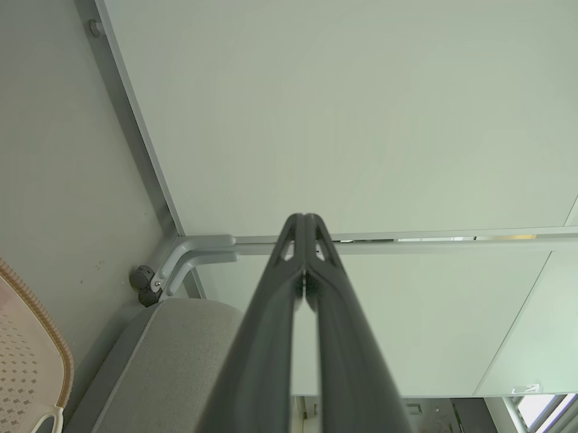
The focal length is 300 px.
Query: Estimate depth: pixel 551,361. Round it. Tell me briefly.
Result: It's 119 cm away.
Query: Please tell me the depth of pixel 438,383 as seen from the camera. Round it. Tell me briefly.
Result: Maybe 134 cm.
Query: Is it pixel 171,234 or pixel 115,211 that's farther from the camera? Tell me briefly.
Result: I'd go with pixel 171,234.
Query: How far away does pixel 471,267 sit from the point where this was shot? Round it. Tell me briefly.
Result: Somewhere near 93 cm.
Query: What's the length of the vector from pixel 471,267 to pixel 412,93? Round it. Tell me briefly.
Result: That's roughly 60 cm.
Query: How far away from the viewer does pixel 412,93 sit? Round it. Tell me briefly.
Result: I'd estimate 64 cm.
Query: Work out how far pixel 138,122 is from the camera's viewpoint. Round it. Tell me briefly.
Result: 73 cm, roughly.
